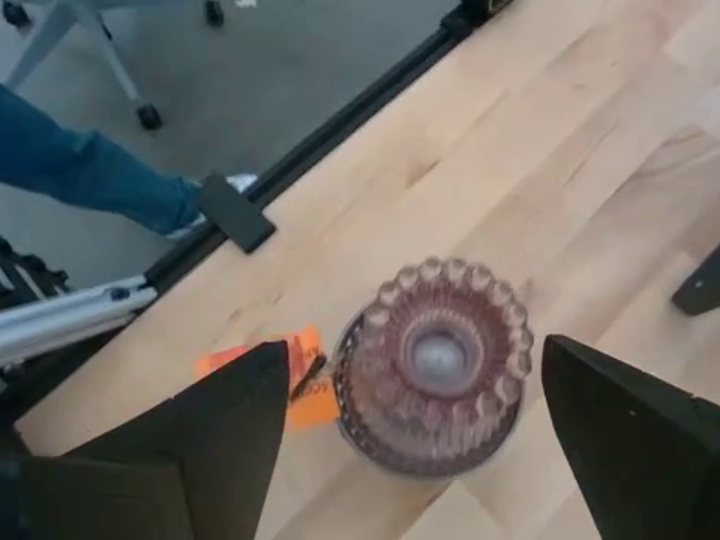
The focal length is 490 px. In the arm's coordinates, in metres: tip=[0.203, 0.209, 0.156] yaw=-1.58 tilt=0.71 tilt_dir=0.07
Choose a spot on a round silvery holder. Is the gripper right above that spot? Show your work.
Round silvery holder: at (432, 354)
Going straight down, the gripper lands at: (418, 359)
Gap right in the picture ≈ 0.003 m
Gap up in the picture ≈ 0.001 m
Picture right, in the arm's axes = (cos(yaw), sin(yaw)) = (cos(-1.58), sin(-1.58)) = (-0.009, -1.000)
Picture up, in the arm's axes = (-sin(yaw), cos(yaw)) = (1.000, -0.009)
Move = gap right × picture right + gap up × picture up = 0.003 × (-0.009, -1.000) + 0.001 × (1.000, -0.009) = (0.001, -0.003) m
Goal = tip + move = (0.203, 0.209) + (0.001, -0.003) = (0.204, 0.206) m
Distance to move = √(0.001² + (-0.003)²) = 0.003 m
Lined up (within 0.02 m)? 0.003 < 0.02, so yes
